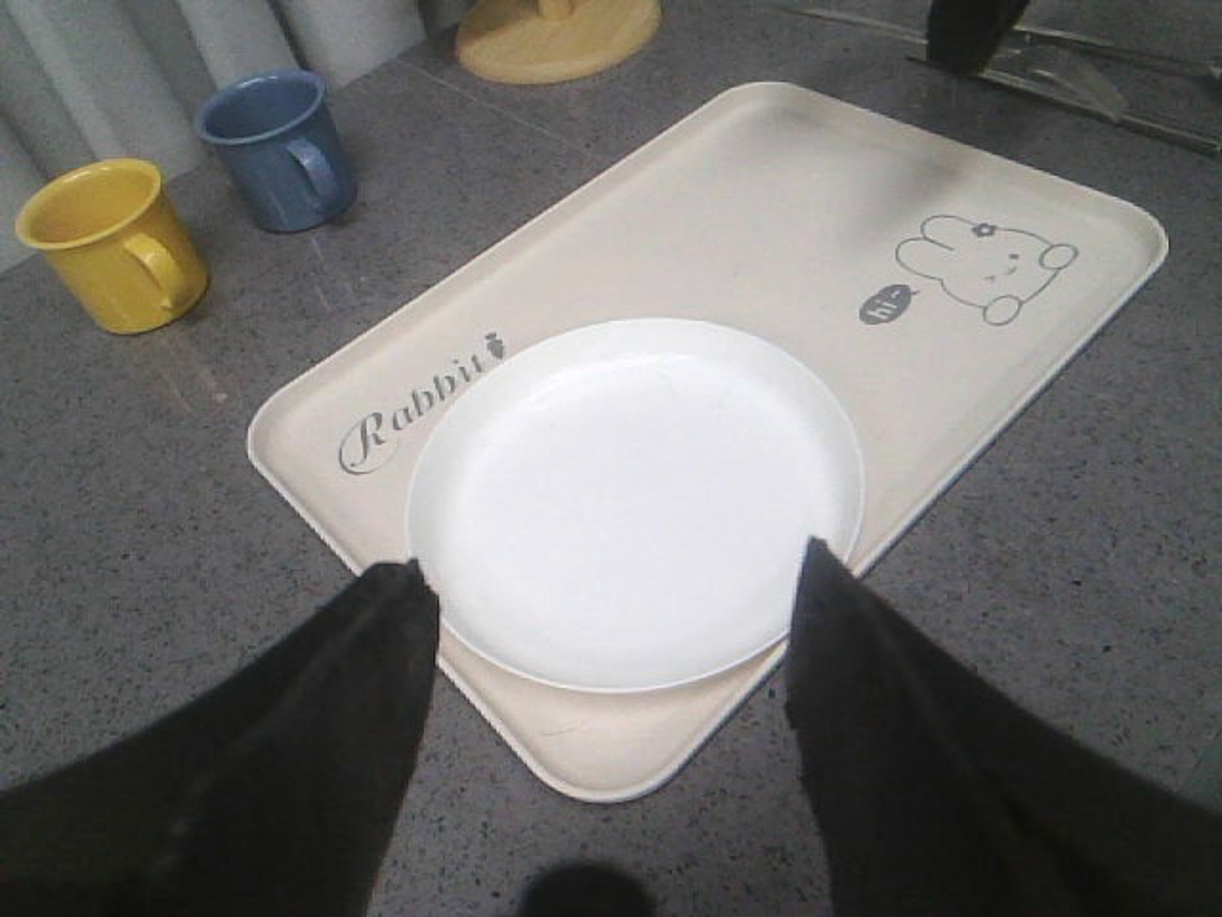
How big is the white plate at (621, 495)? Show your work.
Actual size: about 18.1 cm
Opposite edges: (409, 505), (862, 505)
Size in pixels = 862 - 409 = 453 px
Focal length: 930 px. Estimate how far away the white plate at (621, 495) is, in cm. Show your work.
Distance from the camera = focal length * actual size / size in pixels = 930 * 18.1 / 453 = 37.2 cm
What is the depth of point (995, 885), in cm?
7.0
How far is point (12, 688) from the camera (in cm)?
37.9
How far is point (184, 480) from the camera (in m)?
0.440
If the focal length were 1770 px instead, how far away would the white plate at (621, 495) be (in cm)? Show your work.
Distance from the camera = focal length * actual size / size in pixels = 1770 * 18.1 / 453 = 70.7 cm
